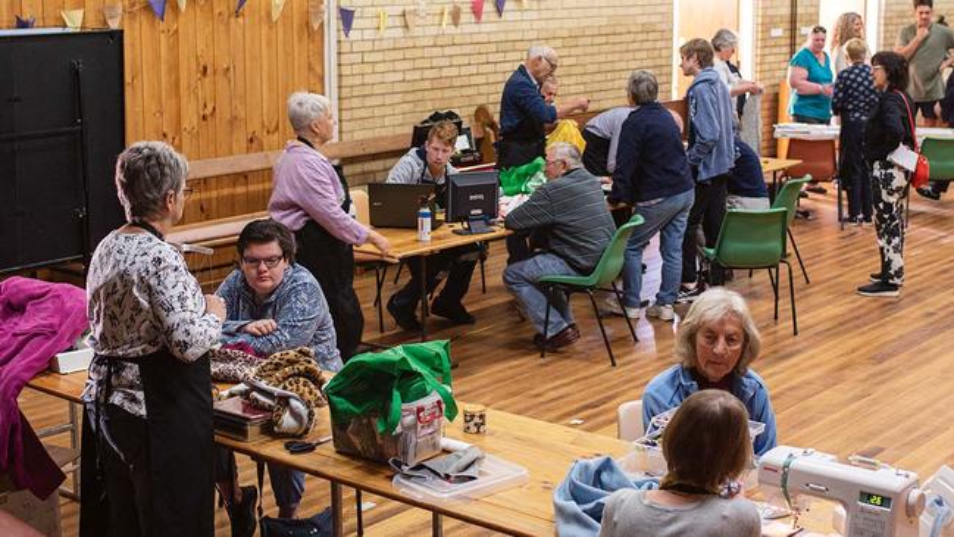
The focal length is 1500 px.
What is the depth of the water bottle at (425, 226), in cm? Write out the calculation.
Edges: (424, 205), (424, 242)
Real span across the line of sight ~ 20.5 cm
Apparent span = 242 - 205 = 37 px
Distance = focal length * real span / apparent span = 1500 * 20.5 / 37 = 831.1 cm
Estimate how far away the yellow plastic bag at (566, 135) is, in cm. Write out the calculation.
Edges: (546, 143), (586, 143)
Real span across the line of sight ~ 30.1 cm
Apparent span = 586 - 546 = 40 px
Distance = focal length * real span / apparent span = 1500 * 30.1 / 40 = 1128.8 cm
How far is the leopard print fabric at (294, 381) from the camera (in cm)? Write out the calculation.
Edges: (306, 347), (306, 432)
Real span across the line of sight ~ 29.0 cm
Apparent span = 432 - 347 = 85 px
Distance = focal length * real span / apparent span = 1500 * 29.0 / 85 = 511.8 cm
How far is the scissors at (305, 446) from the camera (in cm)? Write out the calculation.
Edges: (283, 446), (331, 440)
Real span across the line of sight ~ 15.3 cm
Apparent span = sqrt((331 - 283)**2 + (446 - 440)**2) = 48 px
Distance = focal length * real span / apparent span = 1500 * 15.3 / 48 = 478.1 cm
